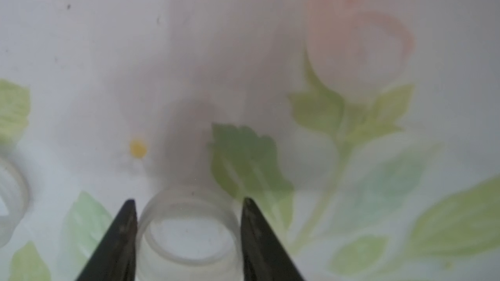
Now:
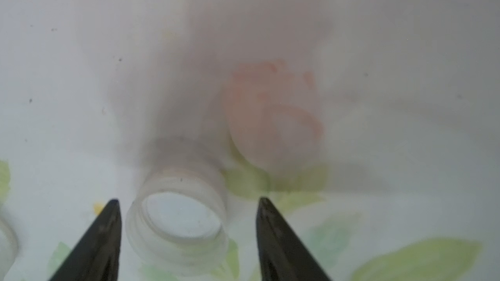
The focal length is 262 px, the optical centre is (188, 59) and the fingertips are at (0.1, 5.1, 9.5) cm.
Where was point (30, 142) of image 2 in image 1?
[61, 61]
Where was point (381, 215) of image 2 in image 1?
[461, 146]
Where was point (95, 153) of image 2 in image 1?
[142, 74]
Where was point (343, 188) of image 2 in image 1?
[424, 115]
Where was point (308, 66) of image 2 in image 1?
out of view
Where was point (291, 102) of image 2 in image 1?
[383, 8]
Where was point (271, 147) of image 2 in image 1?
[352, 65]
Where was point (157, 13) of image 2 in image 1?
out of view
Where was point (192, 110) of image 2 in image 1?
[265, 19]
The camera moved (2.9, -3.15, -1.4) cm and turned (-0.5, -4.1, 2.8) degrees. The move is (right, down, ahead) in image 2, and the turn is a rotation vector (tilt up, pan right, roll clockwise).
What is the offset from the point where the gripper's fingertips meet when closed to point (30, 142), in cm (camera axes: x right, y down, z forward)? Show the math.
In image 1: (61, 61)
Lens distortion: small
Without the rotation = (61, 61) rotated by (0.5, 4.1, -2.8) degrees = (84, 64)
Shift in y = 64 - 142 = -78 px
Pixels from centre = 64 - 59 = 5 px
Depth = (focal length * move down - pixels from centre * move ahead) / shift = (262 * (-3.15) - 5 * (-1.4)) / (-78) = (-825.3 - (-7)) / (-78) = -818.3 / (-78) = 10.5 cm
Right of the camera ~ -6.3 cm
Down from the camera ~ 3.1 cm
From the fingertips = (right, down, depth) - fingertips = (-6.3, 3.1, 10.5) - (0.1, 5.1, 9.5) = (-6.4, -2.0, 1.0) cm
Between the fingers? no
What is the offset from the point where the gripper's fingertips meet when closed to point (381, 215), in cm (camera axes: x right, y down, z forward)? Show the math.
In image 1: (461, 146)
Lens distortion: small
Without the rotation = (461, 146) rotated by (0.5, 4.1, -2.8) degrees = (507, 136)
Shift in x = 507 - 381 = 126 px
Pixels from centre = 507 - 188 = 319 px
Depth = (focal length * move right - pixels from centre * move ahead) / shift = (262 * 2.9 - 319 * (-1.4)) / 126 = (759.8 - (-446.6)) / 126 = 1206.4 / 126 = 9.6 cm
Right of the camera ~ 7.1 cm
Down from the camera ~ 5.3 cm
From the fingertips = (right, down, depth) - fingertips = (7.1, 5.3, 9.6) - (0.1, 5.1, 9.5) = (7.0, 0.2, 0.1) cm
Between the fingers? no
